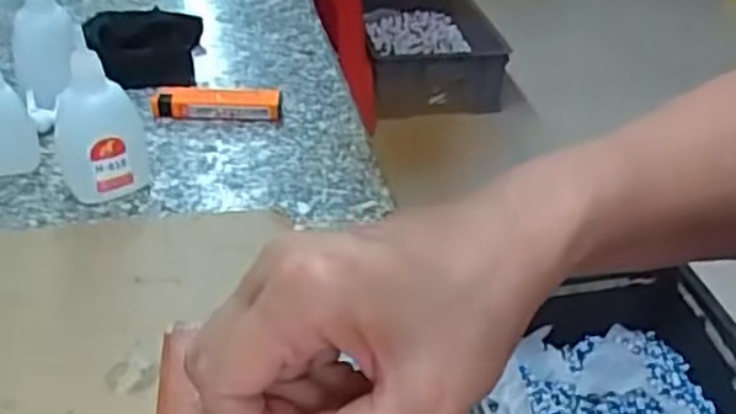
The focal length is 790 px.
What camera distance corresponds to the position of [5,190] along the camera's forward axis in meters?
0.437

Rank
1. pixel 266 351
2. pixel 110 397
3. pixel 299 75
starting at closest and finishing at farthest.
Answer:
pixel 266 351 → pixel 110 397 → pixel 299 75

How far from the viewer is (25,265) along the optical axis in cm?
37.6

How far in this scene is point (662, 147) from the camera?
0.293 metres

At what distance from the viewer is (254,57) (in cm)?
58.1

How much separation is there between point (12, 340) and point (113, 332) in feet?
0.135

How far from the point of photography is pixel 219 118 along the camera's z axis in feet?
1.647

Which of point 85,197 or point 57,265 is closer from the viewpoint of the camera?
point 57,265

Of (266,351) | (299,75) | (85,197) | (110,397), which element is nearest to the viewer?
(266,351)

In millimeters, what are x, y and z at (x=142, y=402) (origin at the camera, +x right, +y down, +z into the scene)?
(-91, 79, 318)

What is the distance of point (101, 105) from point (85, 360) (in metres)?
0.141

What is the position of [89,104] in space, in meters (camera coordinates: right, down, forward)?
(-0.142, -0.052, 0.407)

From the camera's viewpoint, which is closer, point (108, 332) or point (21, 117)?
point (108, 332)

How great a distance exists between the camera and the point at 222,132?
0.493m

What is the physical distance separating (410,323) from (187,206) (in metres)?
0.231

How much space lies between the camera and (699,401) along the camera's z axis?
0.988m

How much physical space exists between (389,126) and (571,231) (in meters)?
1.739

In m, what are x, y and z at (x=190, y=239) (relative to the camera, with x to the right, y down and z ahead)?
(-0.091, 0.017, 0.404)

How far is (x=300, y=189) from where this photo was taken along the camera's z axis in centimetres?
44.8

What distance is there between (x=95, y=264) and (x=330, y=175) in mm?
142

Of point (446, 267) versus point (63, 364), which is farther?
point (63, 364)

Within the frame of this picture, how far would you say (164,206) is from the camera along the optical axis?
1.414ft
